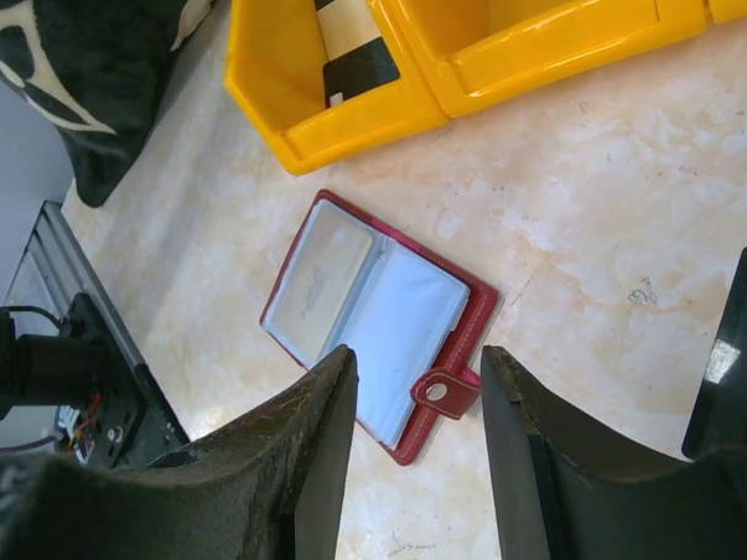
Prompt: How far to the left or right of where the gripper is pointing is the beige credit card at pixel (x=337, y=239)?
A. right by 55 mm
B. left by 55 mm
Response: B

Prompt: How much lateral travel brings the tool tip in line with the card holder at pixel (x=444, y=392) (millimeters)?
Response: Right by 8 mm

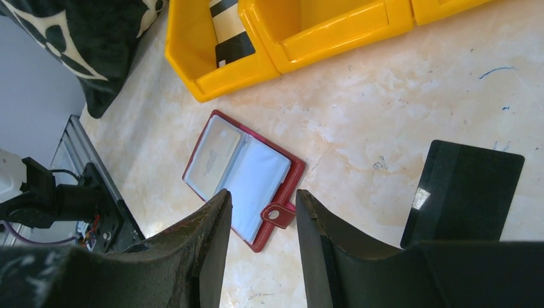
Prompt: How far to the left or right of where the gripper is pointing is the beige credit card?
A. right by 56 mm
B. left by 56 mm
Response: B

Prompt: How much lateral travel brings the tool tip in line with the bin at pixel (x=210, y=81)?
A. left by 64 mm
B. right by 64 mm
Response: A

